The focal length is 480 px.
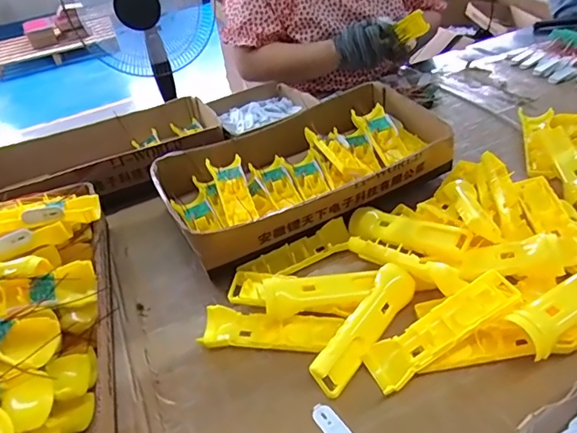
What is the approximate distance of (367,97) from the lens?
83.0 cm

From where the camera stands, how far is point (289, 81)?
105.8 centimetres

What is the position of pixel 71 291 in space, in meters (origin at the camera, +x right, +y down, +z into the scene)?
(-0.243, 0.084, 0.537)

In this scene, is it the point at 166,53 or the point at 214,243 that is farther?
the point at 166,53

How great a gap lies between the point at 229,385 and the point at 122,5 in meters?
1.092

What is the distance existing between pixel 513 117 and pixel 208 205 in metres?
0.541

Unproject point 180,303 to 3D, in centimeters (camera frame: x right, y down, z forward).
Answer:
(-13.7, 11.1, 61.1)

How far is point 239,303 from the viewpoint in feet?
1.903

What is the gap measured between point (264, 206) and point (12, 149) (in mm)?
504

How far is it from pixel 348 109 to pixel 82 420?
60.5 centimetres

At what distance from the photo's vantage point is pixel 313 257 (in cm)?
62.8

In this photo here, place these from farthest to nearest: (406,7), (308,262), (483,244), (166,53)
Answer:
(166,53)
(406,7)
(308,262)
(483,244)

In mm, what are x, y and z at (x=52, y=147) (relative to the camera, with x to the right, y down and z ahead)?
(-438, -129, 890)

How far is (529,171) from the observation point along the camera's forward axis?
0.738 metres

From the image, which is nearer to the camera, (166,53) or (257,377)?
(257,377)

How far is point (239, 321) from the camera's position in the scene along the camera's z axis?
1.828 feet

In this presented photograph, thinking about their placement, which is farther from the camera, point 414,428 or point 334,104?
point 334,104

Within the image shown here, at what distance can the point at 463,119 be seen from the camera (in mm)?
848

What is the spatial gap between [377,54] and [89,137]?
1.894 ft

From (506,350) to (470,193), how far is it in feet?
0.814

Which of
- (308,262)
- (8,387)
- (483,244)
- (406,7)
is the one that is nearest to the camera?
(8,387)

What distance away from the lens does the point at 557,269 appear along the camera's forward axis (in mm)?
516

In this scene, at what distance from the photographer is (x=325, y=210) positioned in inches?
25.44
